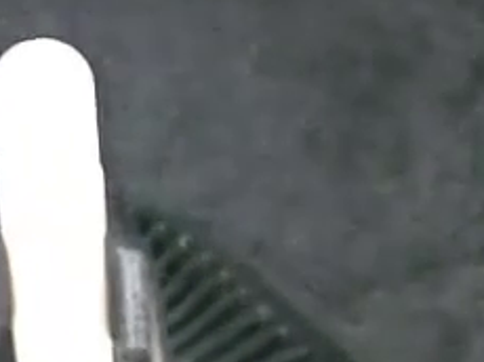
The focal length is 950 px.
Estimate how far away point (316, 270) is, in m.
0.124
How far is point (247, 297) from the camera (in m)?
0.110
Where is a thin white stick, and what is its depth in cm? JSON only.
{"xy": [45, 123], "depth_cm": 11.6}
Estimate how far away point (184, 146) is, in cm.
11.6
